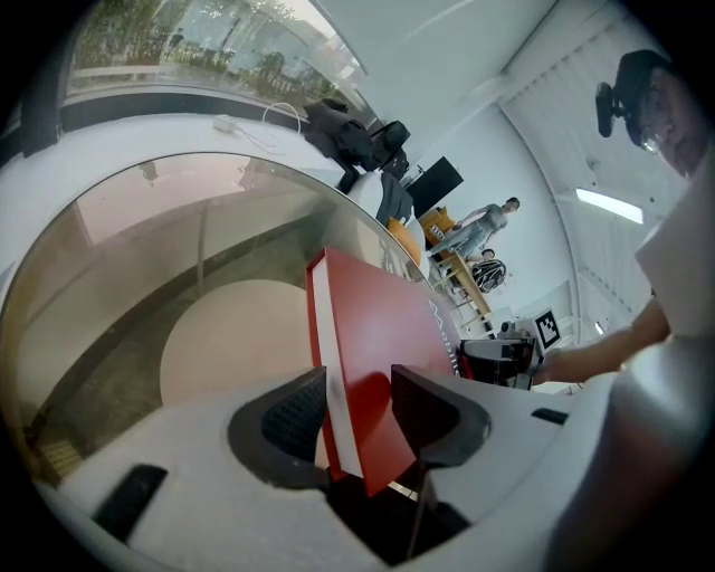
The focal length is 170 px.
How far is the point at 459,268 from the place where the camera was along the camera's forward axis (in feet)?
5.36

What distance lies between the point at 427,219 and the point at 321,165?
265.5 cm

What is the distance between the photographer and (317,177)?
0.52 metres

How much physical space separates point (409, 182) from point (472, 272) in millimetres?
1518

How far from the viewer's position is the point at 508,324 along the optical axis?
246 mm

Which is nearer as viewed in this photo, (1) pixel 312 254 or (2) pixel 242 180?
(2) pixel 242 180

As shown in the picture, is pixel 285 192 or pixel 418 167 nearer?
pixel 285 192

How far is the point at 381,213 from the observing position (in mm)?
883

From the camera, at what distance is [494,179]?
2.19m

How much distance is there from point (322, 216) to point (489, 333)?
14.808ft

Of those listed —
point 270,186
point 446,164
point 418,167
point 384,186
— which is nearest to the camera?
point 270,186

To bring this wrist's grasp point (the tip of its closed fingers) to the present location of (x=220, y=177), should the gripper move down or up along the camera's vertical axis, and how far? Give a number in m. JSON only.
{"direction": "up", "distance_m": 0.199}

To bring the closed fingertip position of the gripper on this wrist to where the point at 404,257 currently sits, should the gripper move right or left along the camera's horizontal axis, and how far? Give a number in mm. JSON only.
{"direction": "right", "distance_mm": 112}

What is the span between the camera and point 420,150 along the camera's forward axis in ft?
5.54

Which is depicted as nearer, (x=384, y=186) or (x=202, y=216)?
(x=202, y=216)

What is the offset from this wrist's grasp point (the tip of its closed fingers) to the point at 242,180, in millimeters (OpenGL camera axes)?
(-170, 205, -85)

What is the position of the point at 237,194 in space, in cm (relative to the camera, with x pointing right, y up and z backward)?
(-17.5, 13.4, -20.4)

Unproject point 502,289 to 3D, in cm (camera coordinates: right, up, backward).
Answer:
(312.7, -10.3, -295.6)

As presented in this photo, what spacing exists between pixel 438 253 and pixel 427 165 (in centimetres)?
143.5

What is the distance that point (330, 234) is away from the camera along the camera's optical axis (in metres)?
0.36

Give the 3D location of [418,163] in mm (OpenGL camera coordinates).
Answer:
(951, 1844, -2159)

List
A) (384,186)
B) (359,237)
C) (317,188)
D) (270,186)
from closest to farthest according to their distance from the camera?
(270,186) < (317,188) < (359,237) < (384,186)

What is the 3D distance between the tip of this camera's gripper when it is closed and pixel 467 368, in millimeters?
211

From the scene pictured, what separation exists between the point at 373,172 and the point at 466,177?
2755 millimetres

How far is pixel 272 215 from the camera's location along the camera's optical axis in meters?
0.27

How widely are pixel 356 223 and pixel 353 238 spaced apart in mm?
35

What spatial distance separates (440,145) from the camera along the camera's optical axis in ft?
6.27
